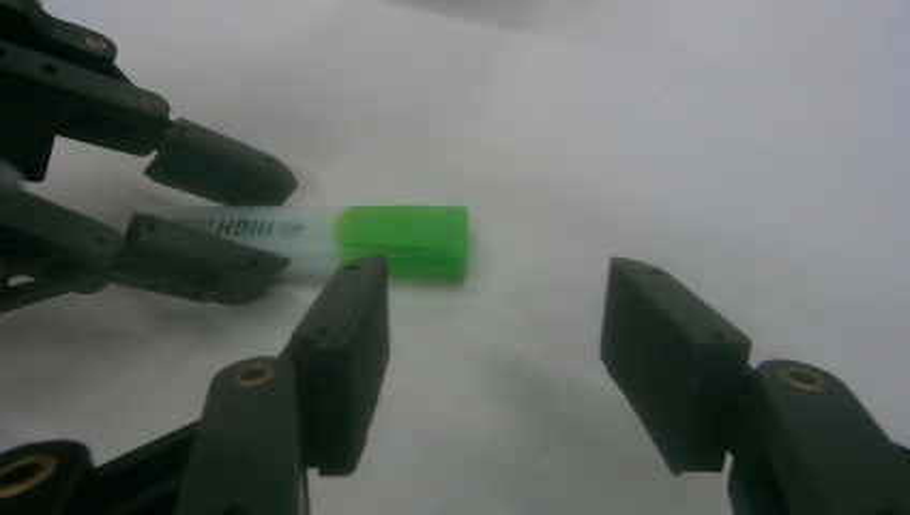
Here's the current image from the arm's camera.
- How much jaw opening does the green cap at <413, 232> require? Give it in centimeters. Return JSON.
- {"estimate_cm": 2}
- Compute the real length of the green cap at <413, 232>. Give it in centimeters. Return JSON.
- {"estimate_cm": 4}
